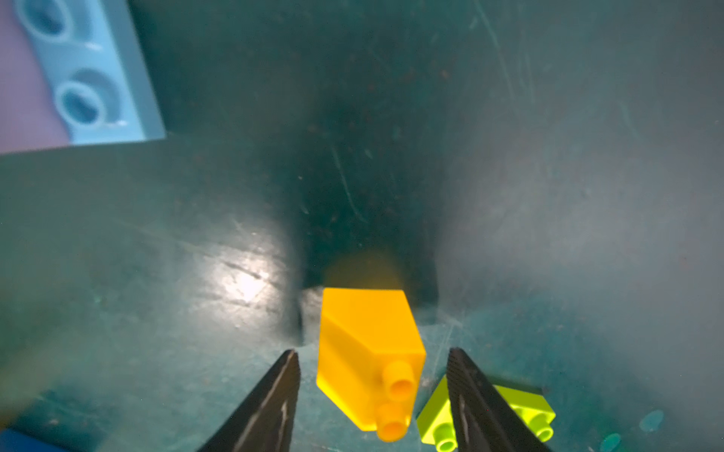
Can you tell me which is farther away, the spot at pixel x=604, y=405 or the spot at pixel x=583, y=213? -> The spot at pixel x=604, y=405.
So how far away from us is the spot at pixel x=170, y=325 in this picture? -> About 4 in.
Point to a yellow brick. -> x=364, y=325
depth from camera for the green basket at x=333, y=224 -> Can't see any green basket.
